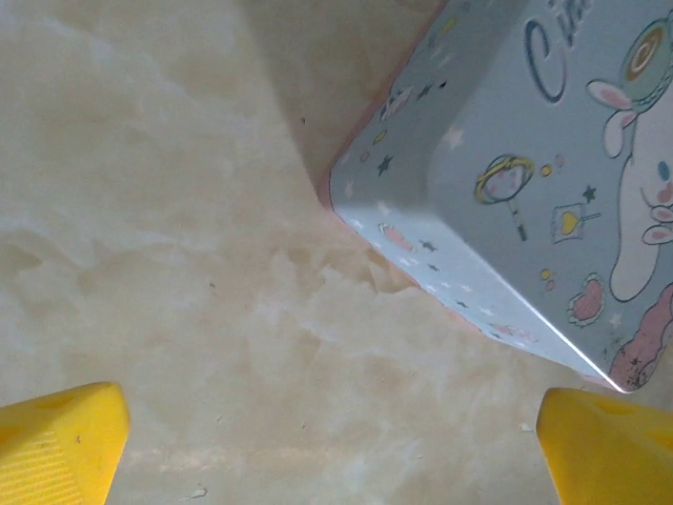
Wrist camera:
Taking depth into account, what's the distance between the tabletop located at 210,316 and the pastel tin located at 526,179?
Approximately 4.7 inches.

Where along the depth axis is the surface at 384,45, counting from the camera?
Approximately 7.0 inches.

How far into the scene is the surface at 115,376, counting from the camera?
Approximately 5.8 inches.

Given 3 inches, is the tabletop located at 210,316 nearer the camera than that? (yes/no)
No.

